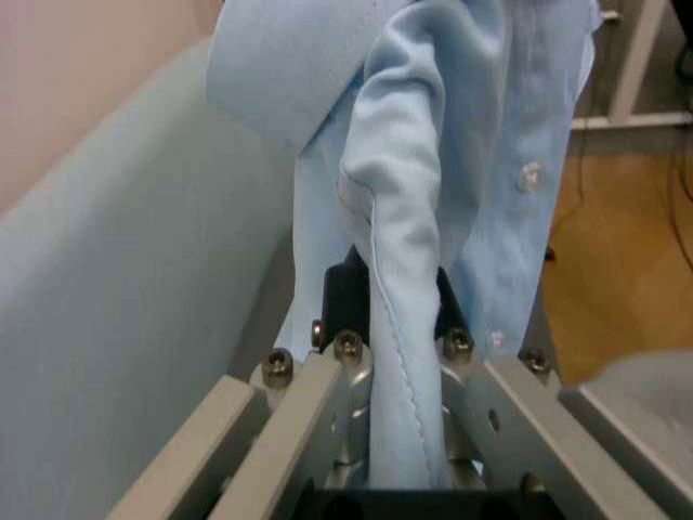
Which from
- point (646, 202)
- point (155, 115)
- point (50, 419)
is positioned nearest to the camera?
point (50, 419)

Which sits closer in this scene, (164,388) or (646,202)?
(164,388)

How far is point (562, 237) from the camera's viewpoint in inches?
48.48

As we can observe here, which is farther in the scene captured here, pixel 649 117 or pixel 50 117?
pixel 649 117

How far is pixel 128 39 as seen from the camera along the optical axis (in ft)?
2.178

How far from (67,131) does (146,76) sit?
0.191m

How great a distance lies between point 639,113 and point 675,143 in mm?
151

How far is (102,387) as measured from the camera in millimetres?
476

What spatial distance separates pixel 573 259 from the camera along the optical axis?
3.852 ft

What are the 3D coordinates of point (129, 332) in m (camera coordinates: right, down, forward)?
(-0.313, 0.077, 0.514)

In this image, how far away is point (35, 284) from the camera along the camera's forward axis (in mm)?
415

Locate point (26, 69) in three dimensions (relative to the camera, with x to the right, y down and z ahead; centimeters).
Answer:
(-45.9, -21.0, 50.9)

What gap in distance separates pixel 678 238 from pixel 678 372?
0.670 m

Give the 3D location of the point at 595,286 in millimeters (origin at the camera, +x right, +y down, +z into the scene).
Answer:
(803, 58, 1105)

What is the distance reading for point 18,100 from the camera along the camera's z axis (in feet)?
1.646

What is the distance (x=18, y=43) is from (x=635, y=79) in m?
1.816

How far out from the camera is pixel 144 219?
1.779 feet

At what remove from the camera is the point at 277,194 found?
0.889 metres

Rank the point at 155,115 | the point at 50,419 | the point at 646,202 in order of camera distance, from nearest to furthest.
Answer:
the point at 50,419 < the point at 155,115 < the point at 646,202

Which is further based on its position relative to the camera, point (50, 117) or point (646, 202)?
point (646, 202)

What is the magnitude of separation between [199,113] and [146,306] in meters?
0.283

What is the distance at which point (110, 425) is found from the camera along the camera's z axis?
1.590 ft

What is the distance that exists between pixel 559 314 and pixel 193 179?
3.493 ft
